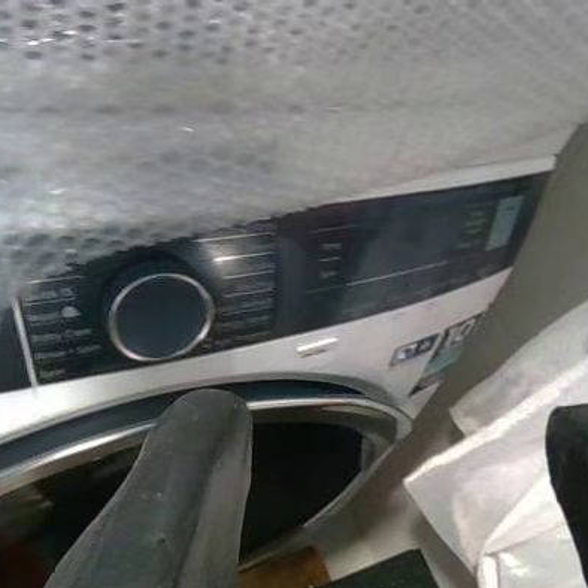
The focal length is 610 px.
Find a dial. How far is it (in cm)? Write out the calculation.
Location: (160, 312)
Edges: (106, 320), (212, 301)
Span in the image = sqrt((212 - 106)^2 + (320 - 301)^2) = 108 px
Physical span: about 4.8 cm
Depth = focal length * physical span / span in the image = 610 * 4.8 / 108 = 27.1 cm
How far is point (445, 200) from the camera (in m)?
0.356
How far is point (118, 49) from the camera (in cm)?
16.7
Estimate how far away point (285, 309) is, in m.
0.335
